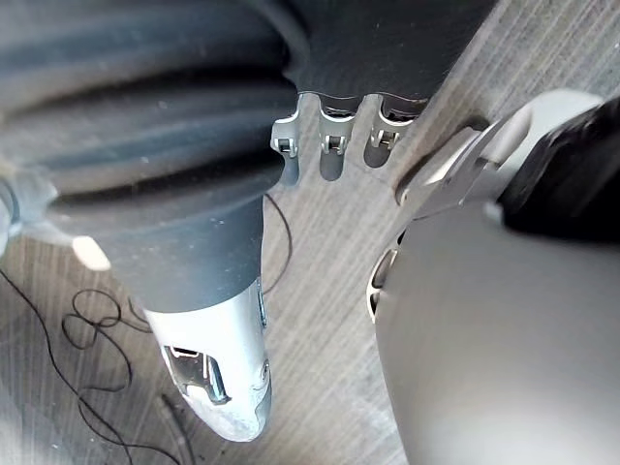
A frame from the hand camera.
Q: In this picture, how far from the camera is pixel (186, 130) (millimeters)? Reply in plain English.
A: The camera is 45 mm from pixel (186, 130).
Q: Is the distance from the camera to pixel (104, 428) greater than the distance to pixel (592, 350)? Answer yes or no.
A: Yes.
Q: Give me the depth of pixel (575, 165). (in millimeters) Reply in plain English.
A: Estimated at 148 mm.
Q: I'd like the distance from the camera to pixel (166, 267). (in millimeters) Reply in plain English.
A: That's 66 mm.
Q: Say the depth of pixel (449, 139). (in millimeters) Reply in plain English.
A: 531 mm or so.
